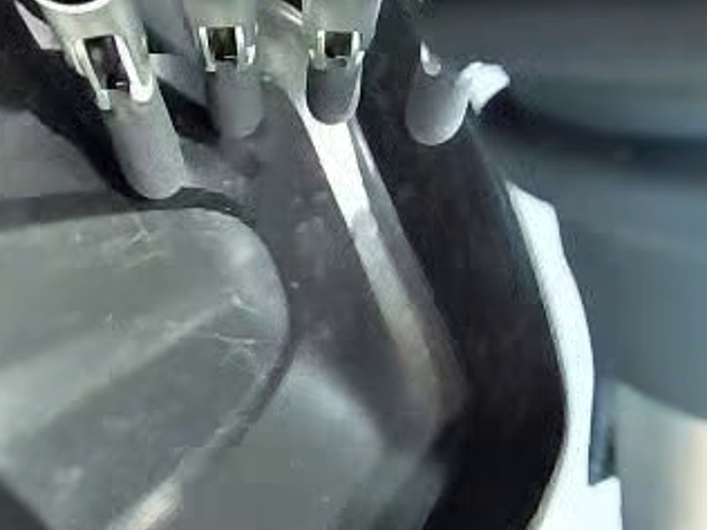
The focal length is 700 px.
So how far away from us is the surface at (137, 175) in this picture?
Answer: 14 centimetres
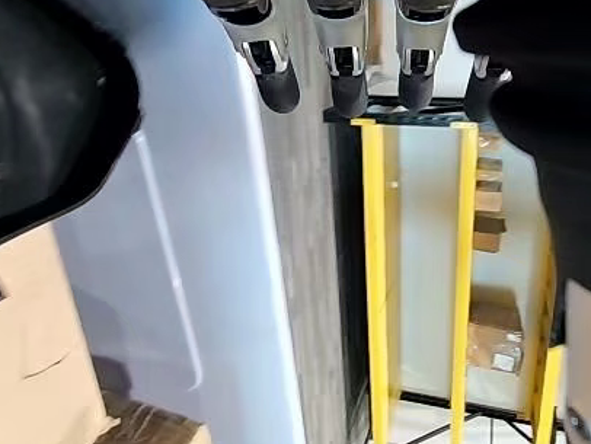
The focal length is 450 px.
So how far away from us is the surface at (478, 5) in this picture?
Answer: 6 centimetres
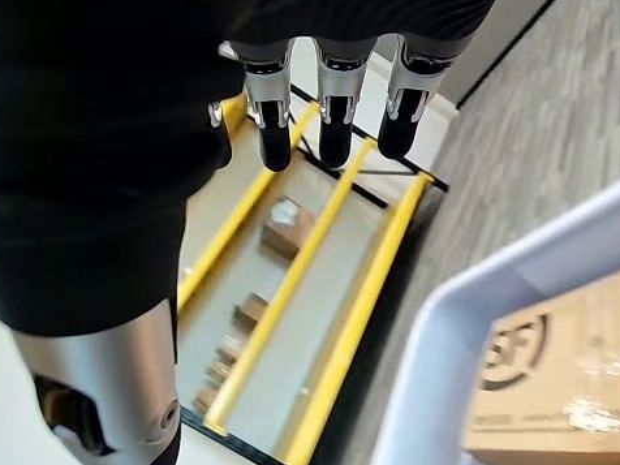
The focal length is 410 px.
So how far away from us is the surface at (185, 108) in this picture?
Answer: 6 centimetres
